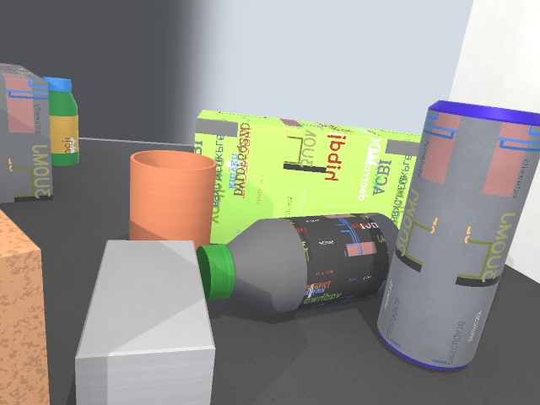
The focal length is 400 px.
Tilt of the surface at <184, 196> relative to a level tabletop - 90 deg
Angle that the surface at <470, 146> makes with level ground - 90 deg
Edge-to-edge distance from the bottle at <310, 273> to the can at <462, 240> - 0.5 cm
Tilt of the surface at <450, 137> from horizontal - 90 deg
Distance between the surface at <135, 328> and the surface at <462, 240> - 14.6 cm
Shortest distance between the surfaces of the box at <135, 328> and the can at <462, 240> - 10.4 cm
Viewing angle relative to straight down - 72 deg
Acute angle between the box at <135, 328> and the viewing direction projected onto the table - 17 deg
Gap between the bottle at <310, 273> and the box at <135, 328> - 0.5 cm
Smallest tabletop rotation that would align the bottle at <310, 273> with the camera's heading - 61 deg
